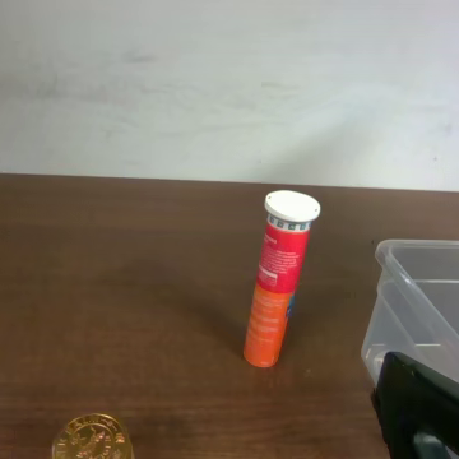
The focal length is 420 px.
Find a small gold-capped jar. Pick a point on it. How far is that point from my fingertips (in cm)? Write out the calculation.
Where the fingertips would meet: pixel (176, 376), depth ≈ 9.5 cm
Small gold-capped jar: pixel (93, 439), depth ≈ 25.7 cm
Ahead = object depth − fingertip depth = 25.7 − 9.5 = 16.2 cm
Right of the fingertips ≈ -5.3 cm
Down from the fingertips ≈ 9.7 cm
Total distance = √(ahead² + right² + down²) = √(16.2² + (-5.3)² + 9.7²) = 19.6 cm
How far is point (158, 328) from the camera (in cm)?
35.2
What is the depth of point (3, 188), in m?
0.58
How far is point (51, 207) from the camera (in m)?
0.53
